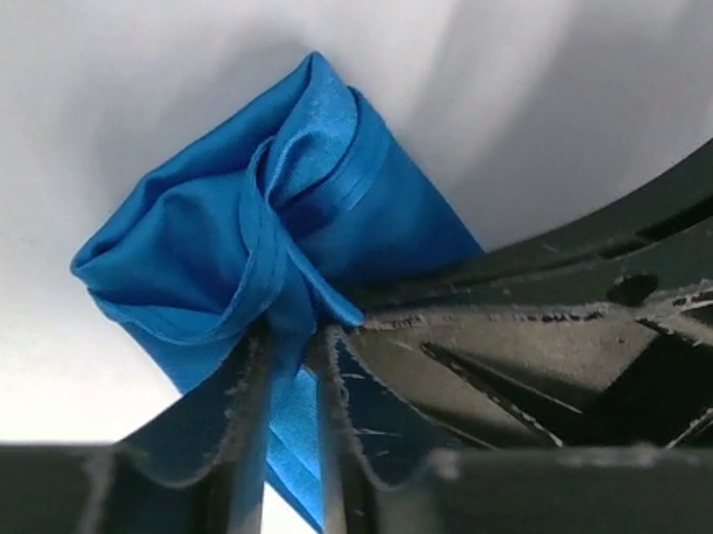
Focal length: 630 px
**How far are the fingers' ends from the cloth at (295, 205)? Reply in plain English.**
Measured at the fingertips, my distance to the cloth at (295, 205) is 3.2cm.

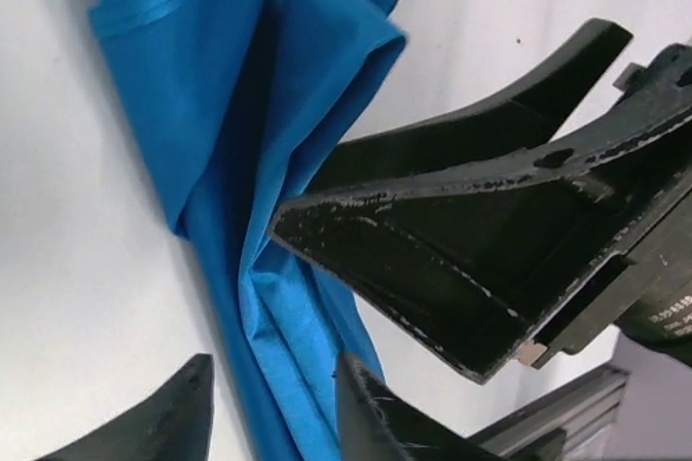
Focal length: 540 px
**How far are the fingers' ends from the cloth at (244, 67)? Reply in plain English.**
Measured at the fingertips, my distance to the cloth at (244, 67) is 11.2cm.

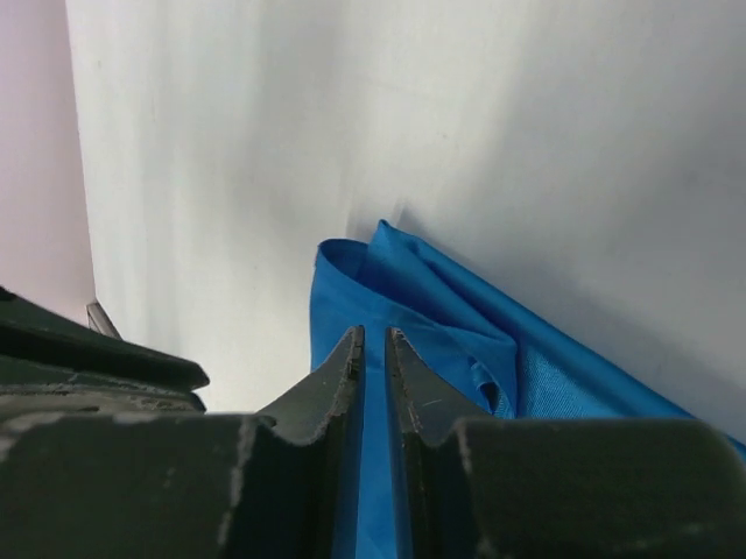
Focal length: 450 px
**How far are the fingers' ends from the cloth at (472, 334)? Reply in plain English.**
Measured at the fingertips, my distance to the cloth at (472, 334) is 4.3cm.

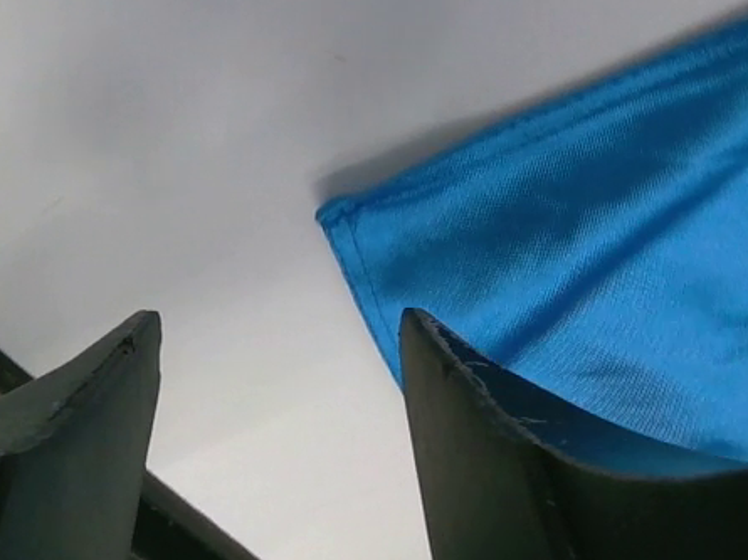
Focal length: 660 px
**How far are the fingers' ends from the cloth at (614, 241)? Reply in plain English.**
Measured at the fingertips, my distance to the cloth at (614, 241) is 9.0cm.

